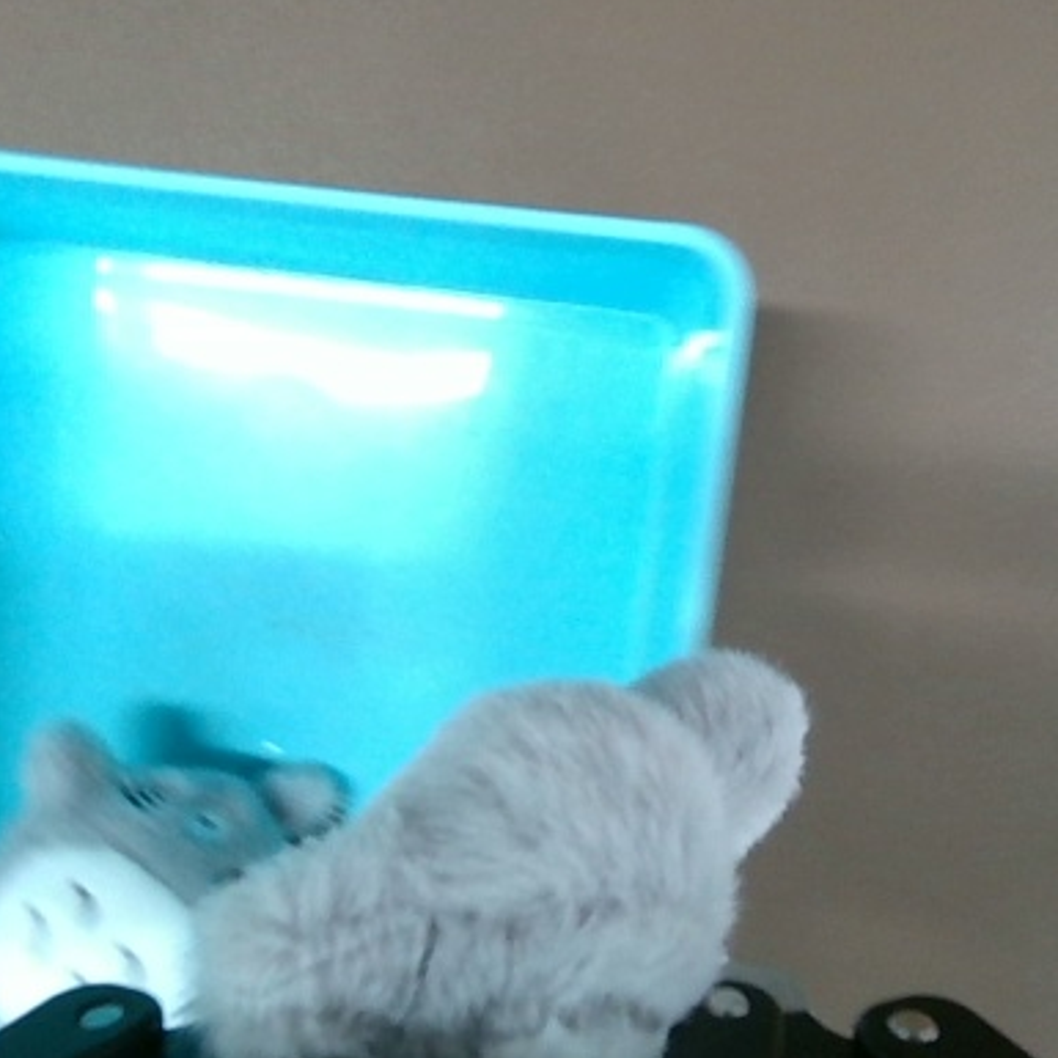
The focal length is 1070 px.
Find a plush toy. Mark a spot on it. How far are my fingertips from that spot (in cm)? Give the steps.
Where the fingertips would meet: at (543, 958), depth ≈ 16.4 cm
Plush toy: at (496, 943), depth ≈ 10.8 cm
Forward = object depth - fingertip depth = 10.8 - 16.4 = -5.6 cm
Right of the fingertips ≈ -0.1 cm
Down from the fingertips ≈ -2.3 cm
Distance = sqrt(forward^2 + right^2 + down^2) = sqrt((-5.6)^2 + (-0.1)^2 + (-2.3)^2) = 6.1 cm
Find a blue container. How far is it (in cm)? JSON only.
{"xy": [92, 441], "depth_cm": 32.4}
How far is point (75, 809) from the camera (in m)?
0.283
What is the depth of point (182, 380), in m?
0.321
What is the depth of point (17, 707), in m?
0.338
